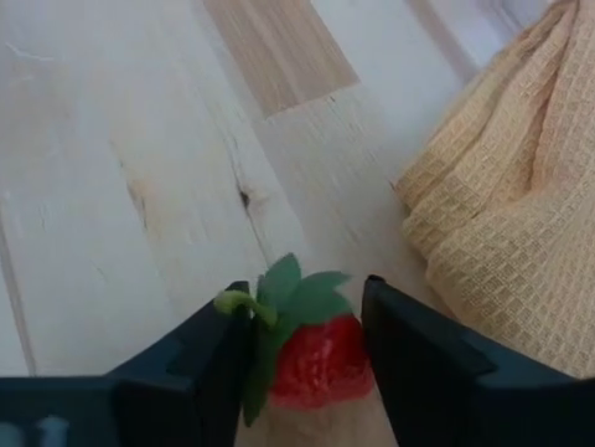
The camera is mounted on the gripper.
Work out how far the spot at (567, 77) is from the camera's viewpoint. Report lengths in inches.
4.8 in
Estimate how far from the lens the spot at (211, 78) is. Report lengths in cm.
14.3 cm
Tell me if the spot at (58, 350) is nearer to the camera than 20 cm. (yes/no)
yes
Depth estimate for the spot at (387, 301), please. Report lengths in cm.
9.1 cm
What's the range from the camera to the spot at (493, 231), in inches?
4.2 in
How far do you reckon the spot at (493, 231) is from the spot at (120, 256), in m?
0.106 m
